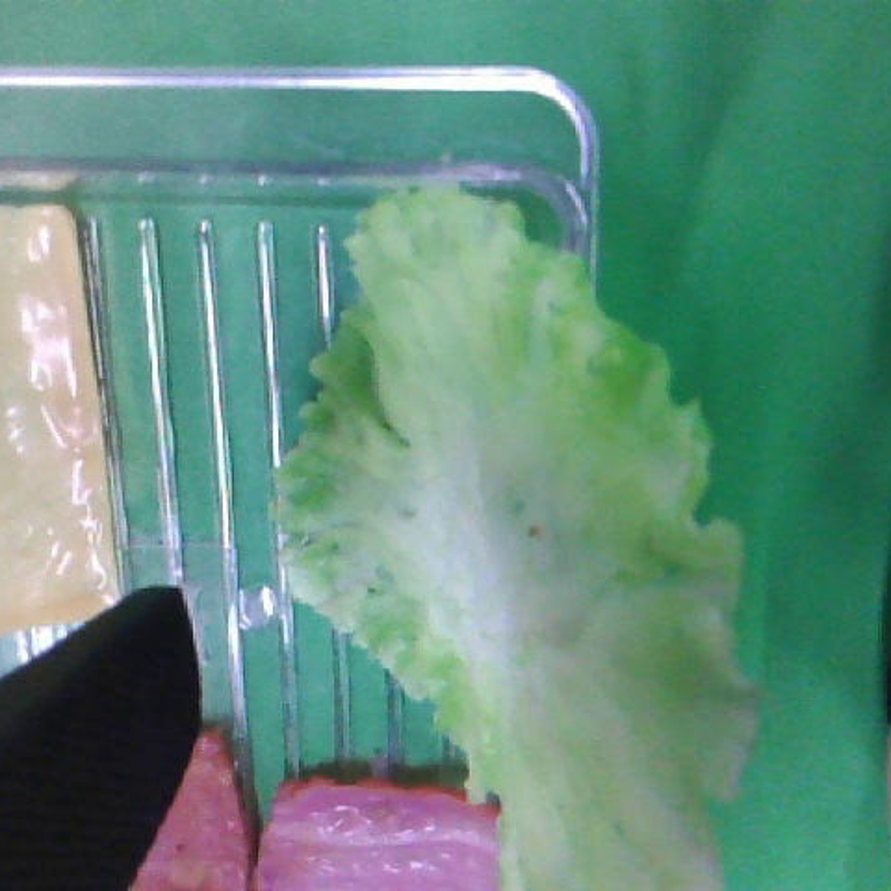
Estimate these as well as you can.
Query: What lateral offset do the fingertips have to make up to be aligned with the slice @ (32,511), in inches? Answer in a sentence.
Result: To line the gripper up with the slice @ (32,511), it needs to move 3.8 in to the left.
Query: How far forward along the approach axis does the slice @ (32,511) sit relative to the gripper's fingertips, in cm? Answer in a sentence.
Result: In the gripper's forward direction, the gap from the tips to the slice @ (32,511) measures 5.8 cm.
